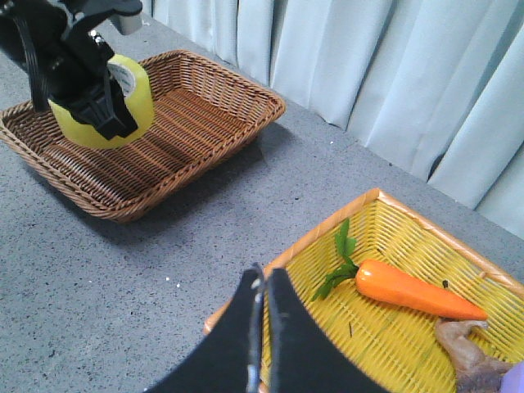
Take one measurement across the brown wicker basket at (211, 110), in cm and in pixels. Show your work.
Physical size ~ 33.8 cm
Opposite edges: (41, 174), (272, 92)
Apparent size = sqrt((272 - 41)**2 + (174 - 92)**2) = 245 px
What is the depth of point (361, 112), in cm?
67.1
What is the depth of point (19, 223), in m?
0.467
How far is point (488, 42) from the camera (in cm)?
48.0
